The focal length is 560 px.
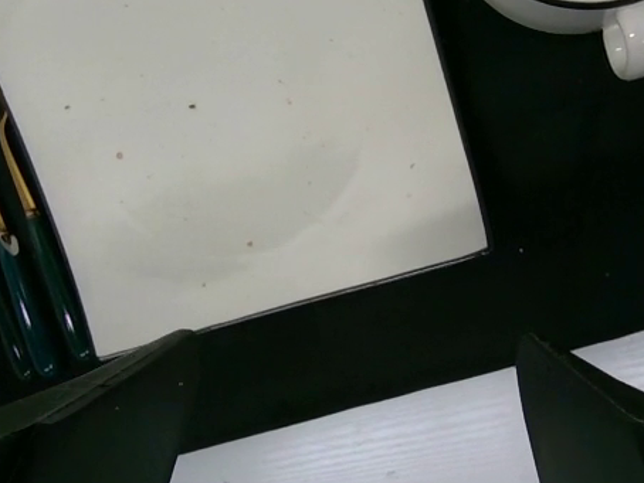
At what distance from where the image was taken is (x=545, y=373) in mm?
117

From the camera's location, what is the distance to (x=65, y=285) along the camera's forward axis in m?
0.314

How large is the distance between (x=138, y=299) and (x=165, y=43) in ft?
0.414

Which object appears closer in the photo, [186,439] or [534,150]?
[534,150]

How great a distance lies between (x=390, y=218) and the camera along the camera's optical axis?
248mm

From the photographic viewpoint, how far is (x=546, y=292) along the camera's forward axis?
0.789 ft

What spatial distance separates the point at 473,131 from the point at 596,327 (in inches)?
4.08

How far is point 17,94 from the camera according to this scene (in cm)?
29.6

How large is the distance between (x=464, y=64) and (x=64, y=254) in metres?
0.221

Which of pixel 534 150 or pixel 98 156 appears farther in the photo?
pixel 98 156

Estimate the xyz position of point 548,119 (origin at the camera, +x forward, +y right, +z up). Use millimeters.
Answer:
(232, 96, 52)

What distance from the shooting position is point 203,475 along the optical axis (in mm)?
324

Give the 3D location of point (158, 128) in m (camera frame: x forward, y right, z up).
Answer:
(0.283, -0.079, 0.055)

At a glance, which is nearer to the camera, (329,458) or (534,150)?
(534,150)

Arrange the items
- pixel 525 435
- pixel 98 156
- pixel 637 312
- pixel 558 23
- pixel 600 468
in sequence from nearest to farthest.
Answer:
1. pixel 600 468
2. pixel 558 23
3. pixel 637 312
4. pixel 525 435
5. pixel 98 156

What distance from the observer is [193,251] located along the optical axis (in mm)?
285

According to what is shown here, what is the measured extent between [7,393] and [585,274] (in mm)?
329

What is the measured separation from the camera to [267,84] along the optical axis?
262 millimetres

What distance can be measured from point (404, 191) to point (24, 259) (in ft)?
0.713

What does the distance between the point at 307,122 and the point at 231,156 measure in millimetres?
41

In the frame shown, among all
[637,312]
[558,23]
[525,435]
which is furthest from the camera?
[525,435]

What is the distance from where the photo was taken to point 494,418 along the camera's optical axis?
267 millimetres

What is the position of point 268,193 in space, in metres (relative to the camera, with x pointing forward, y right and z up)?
(0.270, -0.025, 0.023)
